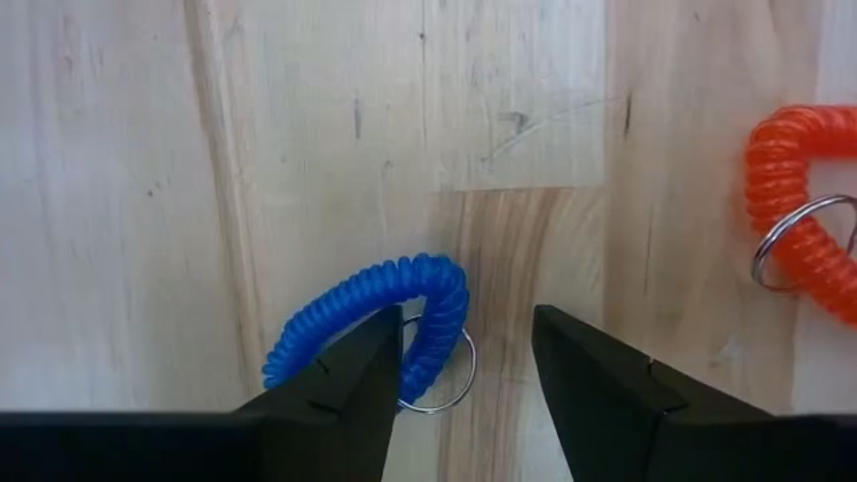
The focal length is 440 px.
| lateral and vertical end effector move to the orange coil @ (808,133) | right 2.5 in / up 1.9 in |
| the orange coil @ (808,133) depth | 3.3 in |
